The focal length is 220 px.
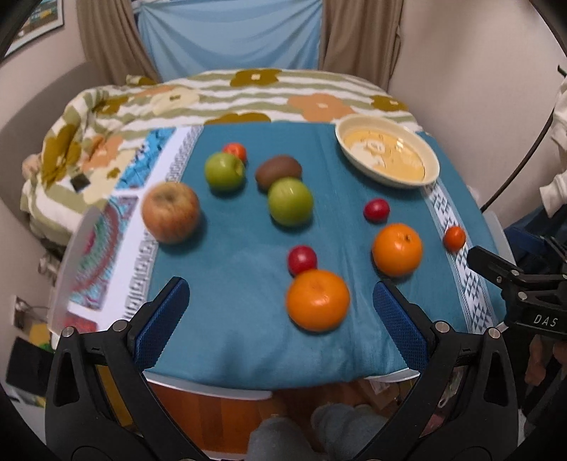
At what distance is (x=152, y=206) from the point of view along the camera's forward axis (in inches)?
7.78

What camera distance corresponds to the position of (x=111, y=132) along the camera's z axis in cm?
73.6

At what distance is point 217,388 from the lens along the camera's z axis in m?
0.147

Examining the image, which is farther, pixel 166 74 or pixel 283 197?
pixel 166 74

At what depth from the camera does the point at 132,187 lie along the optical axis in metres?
0.293

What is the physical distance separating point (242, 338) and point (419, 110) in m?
1.356

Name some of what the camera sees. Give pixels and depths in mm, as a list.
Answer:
- blue cloth (230,248): 242 mm

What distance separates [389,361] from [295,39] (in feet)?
5.575

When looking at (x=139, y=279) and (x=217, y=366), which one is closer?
(x=217, y=366)

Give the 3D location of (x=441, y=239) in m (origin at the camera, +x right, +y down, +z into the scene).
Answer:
(0.233, 0.033, 0.256)

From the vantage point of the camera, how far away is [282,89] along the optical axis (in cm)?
91.6

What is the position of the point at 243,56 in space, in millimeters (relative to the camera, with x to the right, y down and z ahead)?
(-272, -1142, 1220)

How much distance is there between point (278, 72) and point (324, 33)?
0.502 meters

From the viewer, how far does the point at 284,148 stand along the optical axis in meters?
0.354

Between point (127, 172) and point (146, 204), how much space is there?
18.6 cm

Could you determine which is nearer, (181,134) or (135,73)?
(181,134)

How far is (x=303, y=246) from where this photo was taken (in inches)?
8.75

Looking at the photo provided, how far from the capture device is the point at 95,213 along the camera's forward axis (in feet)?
0.773
